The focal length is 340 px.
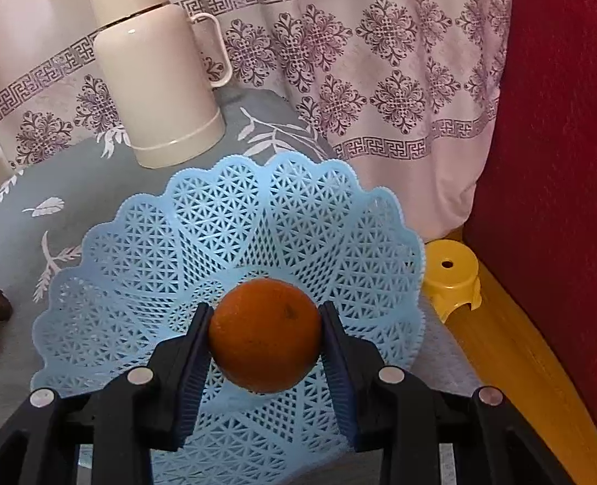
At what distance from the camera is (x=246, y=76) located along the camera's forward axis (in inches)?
23.67

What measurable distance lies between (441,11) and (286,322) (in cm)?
79.3

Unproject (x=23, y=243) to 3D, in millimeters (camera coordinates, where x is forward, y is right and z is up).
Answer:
(310, -331, -6)

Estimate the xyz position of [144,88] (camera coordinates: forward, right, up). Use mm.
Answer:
(314, -166, 168)

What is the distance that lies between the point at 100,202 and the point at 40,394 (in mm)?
334

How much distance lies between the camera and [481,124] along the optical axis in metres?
0.784

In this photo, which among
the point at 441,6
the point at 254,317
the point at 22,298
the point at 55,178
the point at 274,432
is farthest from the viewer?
the point at 441,6

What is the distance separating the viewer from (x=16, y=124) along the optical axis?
17.87 inches

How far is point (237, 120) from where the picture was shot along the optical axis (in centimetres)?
42.5

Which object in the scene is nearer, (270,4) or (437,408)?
(437,408)

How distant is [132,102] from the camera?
0.324m

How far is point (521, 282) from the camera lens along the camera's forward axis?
2.811ft

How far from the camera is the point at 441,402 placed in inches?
2.90

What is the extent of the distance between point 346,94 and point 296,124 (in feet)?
1.152

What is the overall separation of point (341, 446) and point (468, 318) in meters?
0.961

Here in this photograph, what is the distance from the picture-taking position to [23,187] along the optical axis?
42.6 cm

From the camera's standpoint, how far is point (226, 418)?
15.4 cm

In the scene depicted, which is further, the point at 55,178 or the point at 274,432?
the point at 55,178

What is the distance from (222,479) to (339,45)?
2.371 ft

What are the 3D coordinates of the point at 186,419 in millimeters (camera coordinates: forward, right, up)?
(71, -26, -44)

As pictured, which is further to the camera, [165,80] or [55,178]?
[55,178]

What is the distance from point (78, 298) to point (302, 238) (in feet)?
0.502

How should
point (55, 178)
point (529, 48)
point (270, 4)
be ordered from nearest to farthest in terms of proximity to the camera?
point (55, 178), point (270, 4), point (529, 48)
